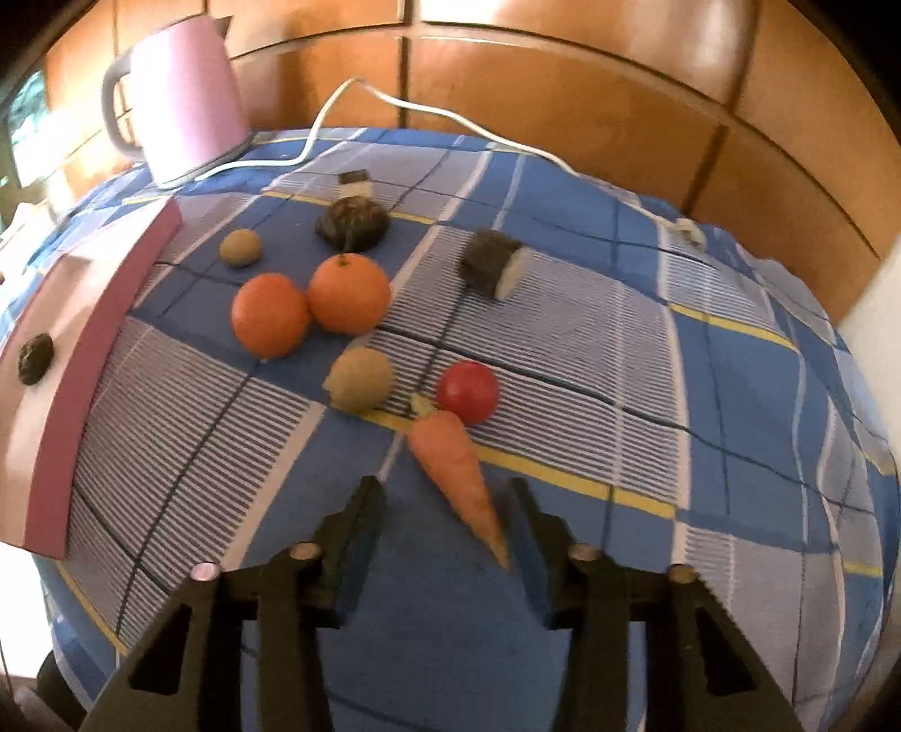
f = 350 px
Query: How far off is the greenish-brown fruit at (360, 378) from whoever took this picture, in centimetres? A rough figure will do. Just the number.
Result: 13
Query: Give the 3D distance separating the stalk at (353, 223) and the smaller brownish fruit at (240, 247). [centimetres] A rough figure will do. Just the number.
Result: 7
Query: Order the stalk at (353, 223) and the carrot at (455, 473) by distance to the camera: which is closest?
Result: carrot
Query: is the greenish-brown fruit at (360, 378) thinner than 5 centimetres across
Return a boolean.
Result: true
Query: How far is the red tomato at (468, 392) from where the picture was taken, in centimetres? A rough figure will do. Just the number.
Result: 13
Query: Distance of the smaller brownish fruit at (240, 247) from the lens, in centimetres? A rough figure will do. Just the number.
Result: 18
